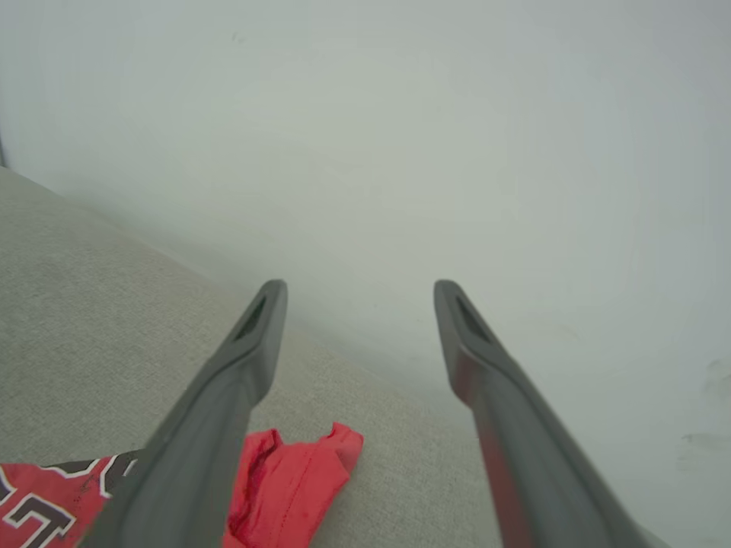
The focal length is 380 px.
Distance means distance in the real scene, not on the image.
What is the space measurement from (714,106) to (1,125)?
1.204 meters

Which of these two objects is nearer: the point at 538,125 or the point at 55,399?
the point at 55,399

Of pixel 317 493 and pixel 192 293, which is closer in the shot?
pixel 317 493

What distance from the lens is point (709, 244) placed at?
0.386 meters

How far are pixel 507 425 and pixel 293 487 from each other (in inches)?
7.74

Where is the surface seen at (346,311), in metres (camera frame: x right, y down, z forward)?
(-0.031, 0.059, 0.584)

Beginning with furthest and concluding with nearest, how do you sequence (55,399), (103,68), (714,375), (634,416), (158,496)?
(103,68) → (634,416) → (714,375) → (55,399) → (158,496)

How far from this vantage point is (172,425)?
0.066 meters

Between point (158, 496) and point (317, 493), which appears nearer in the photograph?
point (158, 496)

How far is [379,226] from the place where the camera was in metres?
0.511

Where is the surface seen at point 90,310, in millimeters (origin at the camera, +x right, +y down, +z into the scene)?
(-259, 34, 337)

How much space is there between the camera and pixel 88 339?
0.309m

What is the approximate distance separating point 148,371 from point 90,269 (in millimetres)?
170

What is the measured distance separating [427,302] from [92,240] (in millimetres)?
438

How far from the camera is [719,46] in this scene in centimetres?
33.0

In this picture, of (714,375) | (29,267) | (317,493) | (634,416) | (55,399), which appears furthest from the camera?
(634,416)

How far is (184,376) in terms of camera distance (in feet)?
1.019

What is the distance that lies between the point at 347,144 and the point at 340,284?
20.4cm

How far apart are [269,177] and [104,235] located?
0.230 m

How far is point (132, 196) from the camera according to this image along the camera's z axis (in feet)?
2.186

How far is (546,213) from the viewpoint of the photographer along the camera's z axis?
433 mm

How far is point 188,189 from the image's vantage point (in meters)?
0.611

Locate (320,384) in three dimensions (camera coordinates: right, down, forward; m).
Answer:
(-0.044, 0.109, 0.364)
